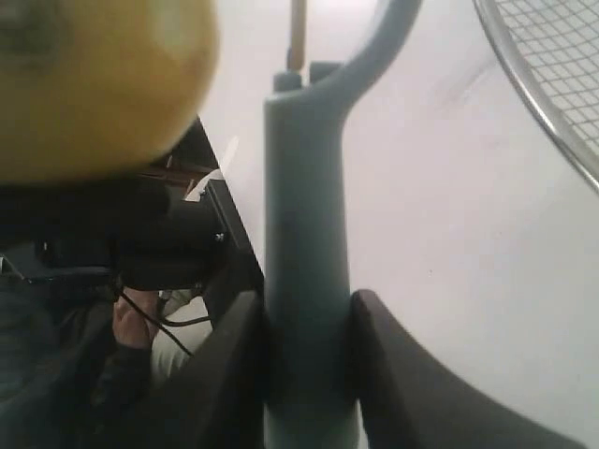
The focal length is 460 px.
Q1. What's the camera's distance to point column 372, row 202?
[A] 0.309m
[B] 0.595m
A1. [A]

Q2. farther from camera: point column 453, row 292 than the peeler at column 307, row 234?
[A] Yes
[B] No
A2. [A]

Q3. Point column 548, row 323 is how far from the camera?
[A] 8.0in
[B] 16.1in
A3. [A]

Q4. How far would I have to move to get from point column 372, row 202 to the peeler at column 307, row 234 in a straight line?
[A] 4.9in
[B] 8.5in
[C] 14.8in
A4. [B]

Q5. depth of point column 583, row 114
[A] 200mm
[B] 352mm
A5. [A]

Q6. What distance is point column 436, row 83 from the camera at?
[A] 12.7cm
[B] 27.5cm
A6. [B]

